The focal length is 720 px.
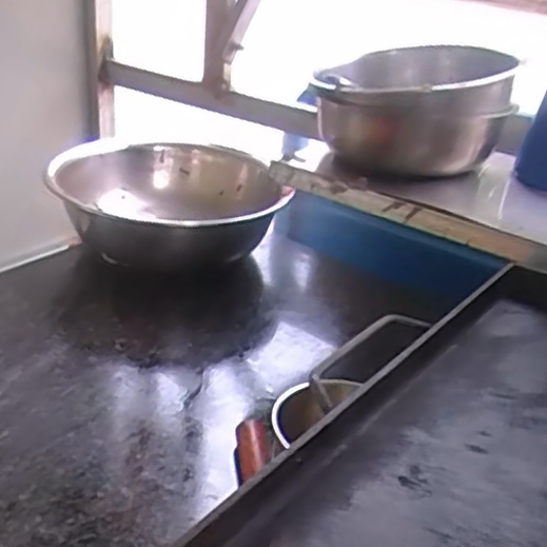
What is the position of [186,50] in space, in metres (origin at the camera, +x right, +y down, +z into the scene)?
(-0.144, -0.368, 1.213)

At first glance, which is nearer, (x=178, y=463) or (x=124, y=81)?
(x=178, y=463)

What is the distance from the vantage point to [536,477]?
1.453 ft

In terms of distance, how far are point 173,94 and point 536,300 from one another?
0.808m

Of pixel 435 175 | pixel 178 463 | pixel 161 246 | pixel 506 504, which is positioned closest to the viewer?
pixel 506 504

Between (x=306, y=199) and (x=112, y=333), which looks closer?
(x=112, y=333)

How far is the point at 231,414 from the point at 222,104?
0.621m

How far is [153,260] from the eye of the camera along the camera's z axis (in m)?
0.973

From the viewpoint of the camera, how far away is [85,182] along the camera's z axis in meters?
1.174

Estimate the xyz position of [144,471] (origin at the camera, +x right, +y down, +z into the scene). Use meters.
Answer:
(-0.122, 0.188, 0.673)

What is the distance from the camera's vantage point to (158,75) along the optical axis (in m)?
1.269

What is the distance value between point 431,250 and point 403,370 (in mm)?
726

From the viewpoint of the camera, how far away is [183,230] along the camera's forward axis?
0.924 m

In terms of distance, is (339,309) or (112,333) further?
(339,309)

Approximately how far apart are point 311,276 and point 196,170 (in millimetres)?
260

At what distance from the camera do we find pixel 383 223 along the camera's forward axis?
123.3 cm

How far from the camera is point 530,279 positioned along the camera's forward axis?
2.212 feet

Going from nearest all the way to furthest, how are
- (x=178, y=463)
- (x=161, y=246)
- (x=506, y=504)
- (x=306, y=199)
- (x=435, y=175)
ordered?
(x=506, y=504) → (x=178, y=463) → (x=435, y=175) → (x=161, y=246) → (x=306, y=199)

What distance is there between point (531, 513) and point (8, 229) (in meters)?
1.253

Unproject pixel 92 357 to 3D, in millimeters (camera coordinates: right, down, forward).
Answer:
(-212, 99, 841)

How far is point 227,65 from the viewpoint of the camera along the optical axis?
1183 mm

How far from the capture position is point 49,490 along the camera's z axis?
25.24 inches

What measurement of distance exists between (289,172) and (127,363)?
0.293 metres
